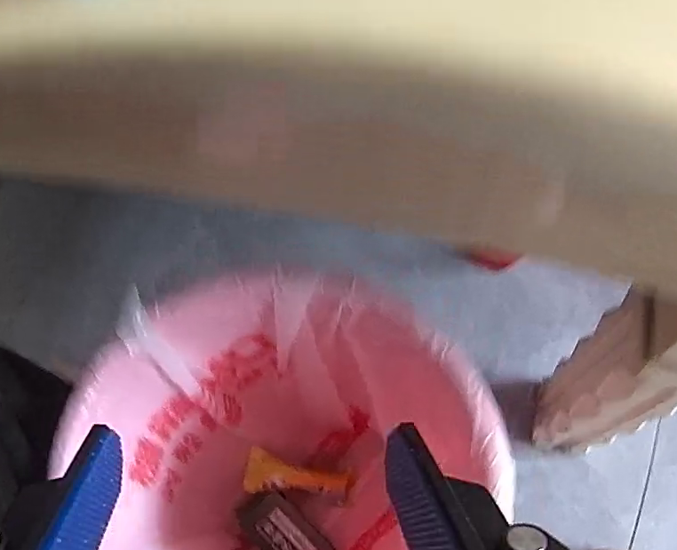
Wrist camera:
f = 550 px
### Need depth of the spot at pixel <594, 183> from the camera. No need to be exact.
14 cm

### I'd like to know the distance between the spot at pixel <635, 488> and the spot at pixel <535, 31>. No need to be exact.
53 cm

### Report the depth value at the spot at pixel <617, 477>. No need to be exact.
49 cm

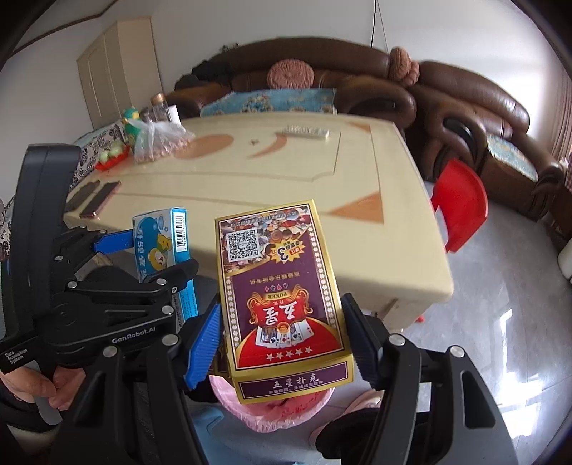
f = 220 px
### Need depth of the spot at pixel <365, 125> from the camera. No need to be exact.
71 cm

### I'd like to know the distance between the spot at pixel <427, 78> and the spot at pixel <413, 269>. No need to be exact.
189 cm

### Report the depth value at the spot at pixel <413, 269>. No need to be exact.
28 cm

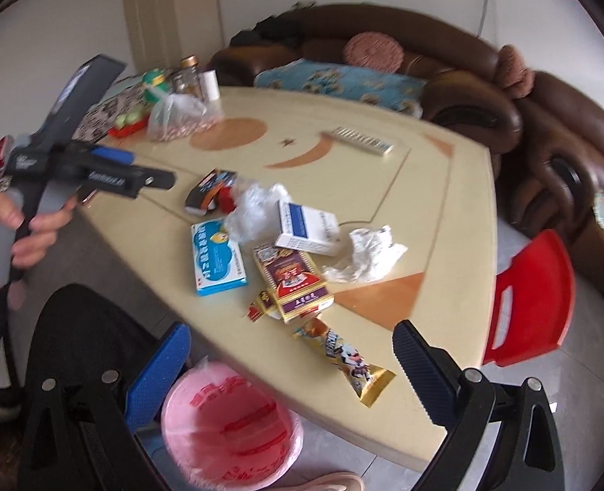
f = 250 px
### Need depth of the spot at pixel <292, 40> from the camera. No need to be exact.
138 cm

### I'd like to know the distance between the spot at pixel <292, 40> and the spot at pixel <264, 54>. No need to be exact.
31 cm

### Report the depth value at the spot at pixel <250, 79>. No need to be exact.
132 cm

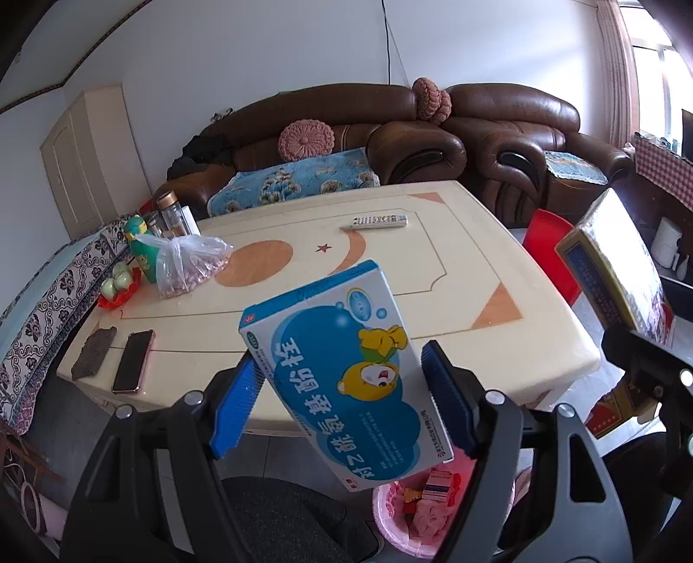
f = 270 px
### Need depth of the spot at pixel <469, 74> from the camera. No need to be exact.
150 cm

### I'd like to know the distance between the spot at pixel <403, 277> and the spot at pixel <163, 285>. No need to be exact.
57 cm

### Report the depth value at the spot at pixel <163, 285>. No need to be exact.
55 cm

